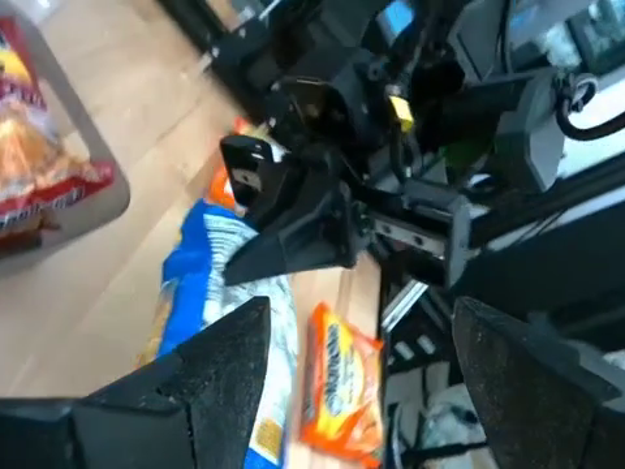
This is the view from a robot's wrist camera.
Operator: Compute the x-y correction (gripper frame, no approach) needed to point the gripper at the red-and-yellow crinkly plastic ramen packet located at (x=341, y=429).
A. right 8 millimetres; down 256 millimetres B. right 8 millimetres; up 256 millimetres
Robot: A.
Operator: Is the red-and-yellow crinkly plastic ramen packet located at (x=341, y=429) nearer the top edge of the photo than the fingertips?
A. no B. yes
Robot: A.
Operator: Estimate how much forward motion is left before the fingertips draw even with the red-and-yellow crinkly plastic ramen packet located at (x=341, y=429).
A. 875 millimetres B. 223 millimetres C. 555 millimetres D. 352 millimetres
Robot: B.
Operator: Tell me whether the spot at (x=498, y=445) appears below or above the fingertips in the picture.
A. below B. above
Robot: A.
